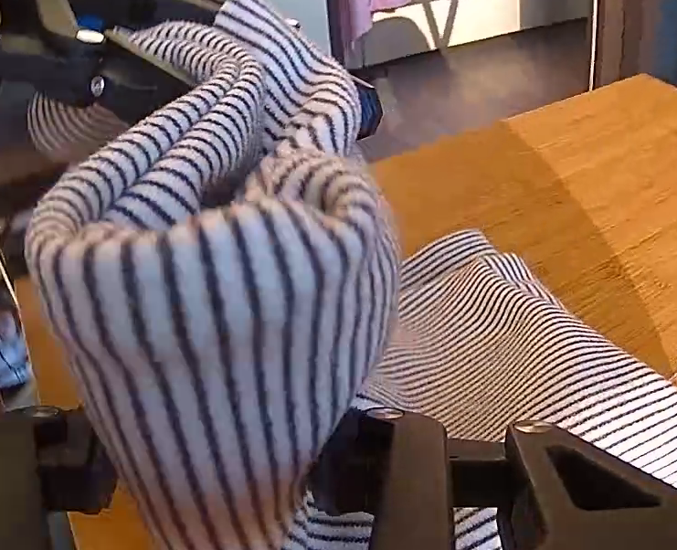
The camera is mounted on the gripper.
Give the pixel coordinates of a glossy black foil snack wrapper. I can't see the glossy black foil snack wrapper here.
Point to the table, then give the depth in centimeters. (658, 223), 40.8 centimeters
